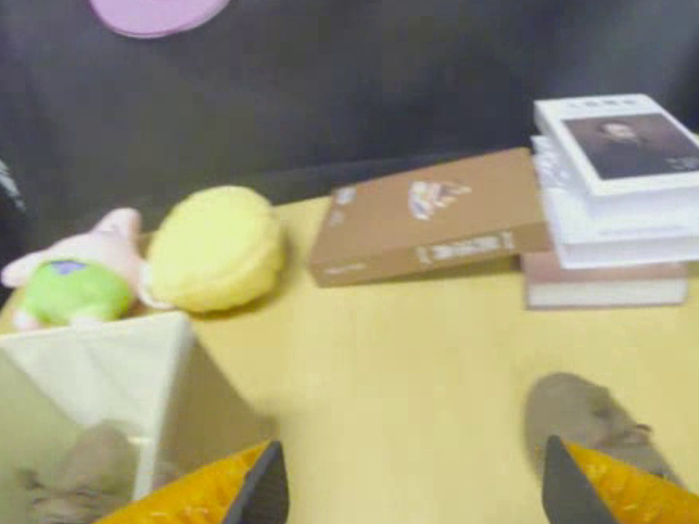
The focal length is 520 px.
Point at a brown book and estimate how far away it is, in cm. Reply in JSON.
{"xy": [432, 218], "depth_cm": 58.3}
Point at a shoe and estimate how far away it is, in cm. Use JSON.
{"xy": [574, 410], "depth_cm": 34.2}
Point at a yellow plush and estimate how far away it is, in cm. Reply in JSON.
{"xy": [212, 254], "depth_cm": 52.7}
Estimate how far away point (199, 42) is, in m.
0.739
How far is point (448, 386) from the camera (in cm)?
46.1
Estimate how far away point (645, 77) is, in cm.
83.5
